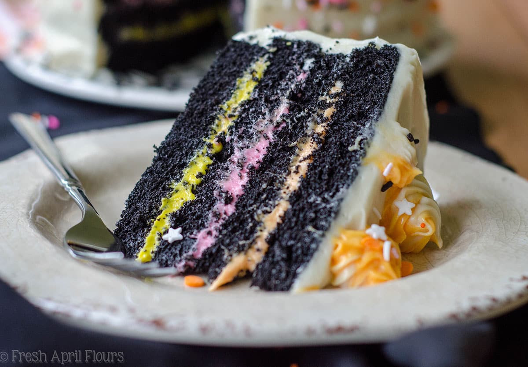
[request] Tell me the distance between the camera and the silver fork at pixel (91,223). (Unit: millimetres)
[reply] 338 mm
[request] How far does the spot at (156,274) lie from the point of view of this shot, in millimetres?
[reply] 319 mm
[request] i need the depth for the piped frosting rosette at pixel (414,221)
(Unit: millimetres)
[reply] 328 mm
